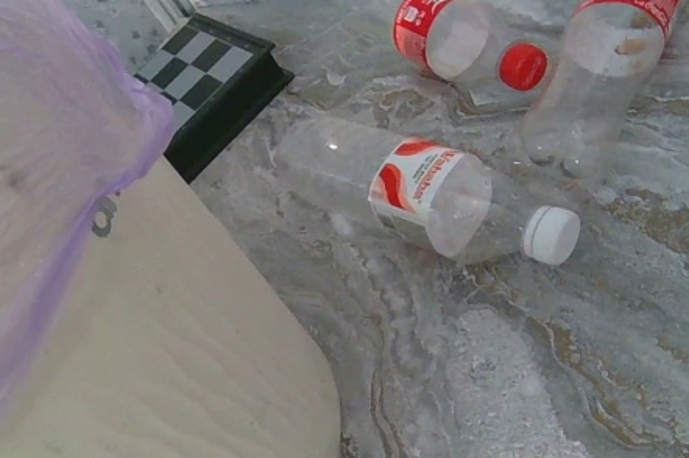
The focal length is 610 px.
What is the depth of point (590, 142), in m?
0.363
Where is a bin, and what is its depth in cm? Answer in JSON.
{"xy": [109, 429], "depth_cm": 22.1}
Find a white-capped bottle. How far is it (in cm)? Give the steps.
Location: (452, 203)
Opposite edges: (409, 241), (446, 147)
Span in the image = √((446 − 409)² + (241 − 147)²) = 101 px
True span ≈ 6.4 cm
Depth = focal length × true span ÷ span in the image = 610 × 6.4 ÷ 101 = 38.7 cm
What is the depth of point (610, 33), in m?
0.383
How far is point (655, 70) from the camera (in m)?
0.410
